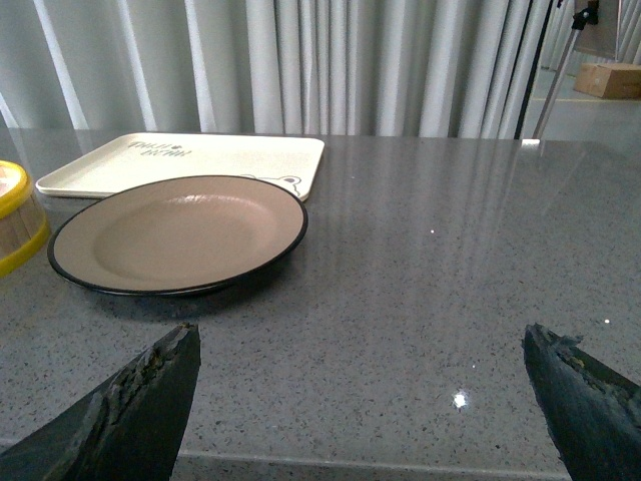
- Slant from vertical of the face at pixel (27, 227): 1°
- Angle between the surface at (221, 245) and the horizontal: 1°
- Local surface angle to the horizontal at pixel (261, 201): 34°
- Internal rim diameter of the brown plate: 20 centimetres
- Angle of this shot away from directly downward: 60°
